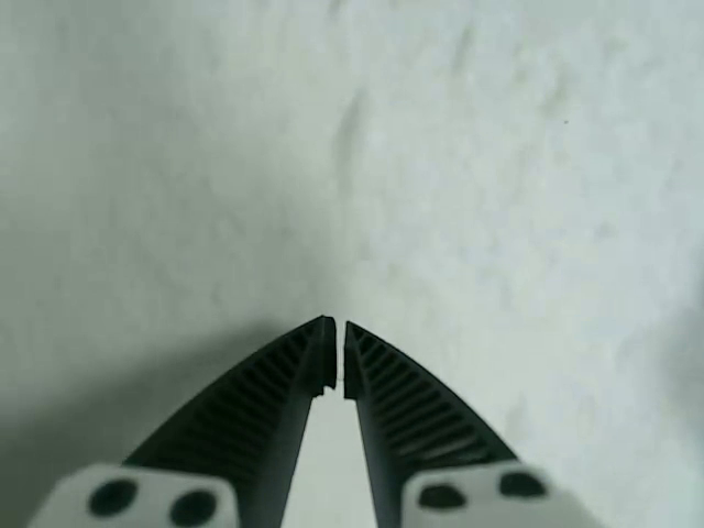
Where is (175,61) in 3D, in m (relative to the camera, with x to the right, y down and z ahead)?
(-0.049, -0.053, 0.130)

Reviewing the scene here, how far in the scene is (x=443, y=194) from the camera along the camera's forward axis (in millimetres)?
143

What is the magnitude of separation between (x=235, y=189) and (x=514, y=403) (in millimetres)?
99

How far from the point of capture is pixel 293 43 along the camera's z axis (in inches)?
5.34

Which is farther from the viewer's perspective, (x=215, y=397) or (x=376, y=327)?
(x=376, y=327)

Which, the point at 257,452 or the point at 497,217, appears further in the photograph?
the point at 497,217

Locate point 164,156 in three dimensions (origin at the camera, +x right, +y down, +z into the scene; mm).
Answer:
(-51, -28, 128)

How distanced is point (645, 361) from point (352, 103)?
117mm

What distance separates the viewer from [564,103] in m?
0.151

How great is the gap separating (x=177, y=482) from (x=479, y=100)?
0.408 feet

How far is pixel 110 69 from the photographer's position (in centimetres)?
12.7

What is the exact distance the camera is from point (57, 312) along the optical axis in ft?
0.401

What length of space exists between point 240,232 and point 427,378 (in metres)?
0.062

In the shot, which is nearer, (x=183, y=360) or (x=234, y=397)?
(x=234, y=397)

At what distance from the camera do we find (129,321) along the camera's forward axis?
125 millimetres

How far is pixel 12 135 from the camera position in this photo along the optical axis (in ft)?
0.400

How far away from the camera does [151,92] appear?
0.421 feet

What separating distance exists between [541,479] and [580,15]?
14.0 centimetres

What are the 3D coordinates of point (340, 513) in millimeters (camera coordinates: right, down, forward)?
(-6, 66, 133)

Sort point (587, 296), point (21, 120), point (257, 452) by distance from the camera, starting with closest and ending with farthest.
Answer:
1. point (257, 452)
2. point (21, 120)
3. point (587, 296)

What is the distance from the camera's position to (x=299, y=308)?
133 millimetres

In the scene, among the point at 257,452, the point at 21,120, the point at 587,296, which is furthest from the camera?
the point at 587,296

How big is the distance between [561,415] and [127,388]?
0.120 meters
